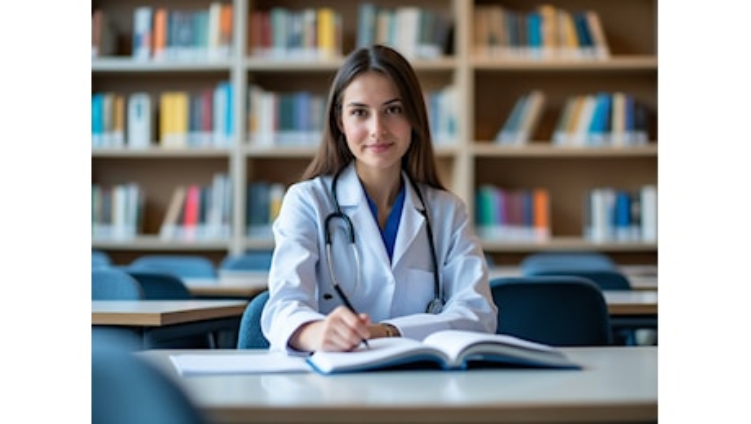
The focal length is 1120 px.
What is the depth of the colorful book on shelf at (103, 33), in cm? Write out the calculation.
Edges: (98, 9), (98, 57)
Physical span ~ 26.3 cm
Span in the image = 57 - 9 = 48 px
Distance from the camera = focal length * physical span / span in the image = 1120 * 26.3 / 48 = 613.7 cm
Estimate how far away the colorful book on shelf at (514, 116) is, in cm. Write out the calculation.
Edges: (528, 94), (499, 143)
Physical span ~ 30.6 cm
Span in the image = sqrt((528 - 499)**2 + (143 - 94)**2) = 57 px
Distance from the camera = focal length * physical span / span in the image = 1120 * 30.6 / 57 = 601.3 cm
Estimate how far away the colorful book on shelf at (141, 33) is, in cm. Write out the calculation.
Edges: (143, 6), (141, 60)
Physical span ~ 29.4 cm
Span in the image = sqrt((143 - 141)**2 + (60 - 6)**2) = 54 px
Distance from the camera = focal length * physical span / span in the image = 1120 * 29.4 / 54 = 609.8 cm
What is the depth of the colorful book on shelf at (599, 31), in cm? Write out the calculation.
Edges: (590, 10), (604, 58)
Physical span ~ 26.9 cm
Span in the image = sqrt((604 - 590)**2 + (58 - 10)**2) = 50 px
Distance from the camera = focal length * physical span / span in the image = 1120 * 26.9 / 50 = 602.6 cm
